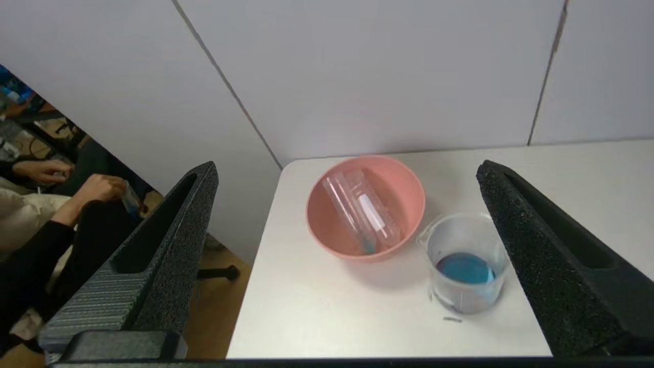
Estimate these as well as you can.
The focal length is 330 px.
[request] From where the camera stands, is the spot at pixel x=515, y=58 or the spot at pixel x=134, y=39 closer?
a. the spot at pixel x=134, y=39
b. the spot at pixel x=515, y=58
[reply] b.
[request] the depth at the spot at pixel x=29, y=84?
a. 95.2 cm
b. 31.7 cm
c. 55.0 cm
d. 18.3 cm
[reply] c.
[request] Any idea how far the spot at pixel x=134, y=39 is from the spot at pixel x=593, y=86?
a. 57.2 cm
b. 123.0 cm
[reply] a.
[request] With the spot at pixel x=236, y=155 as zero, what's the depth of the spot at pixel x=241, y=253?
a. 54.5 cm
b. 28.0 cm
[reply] a.
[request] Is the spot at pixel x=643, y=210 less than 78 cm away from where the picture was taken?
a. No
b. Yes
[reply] b.
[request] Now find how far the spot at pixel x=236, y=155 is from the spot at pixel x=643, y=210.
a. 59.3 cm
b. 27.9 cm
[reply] a.
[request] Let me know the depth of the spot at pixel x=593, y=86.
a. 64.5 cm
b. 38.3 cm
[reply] b.
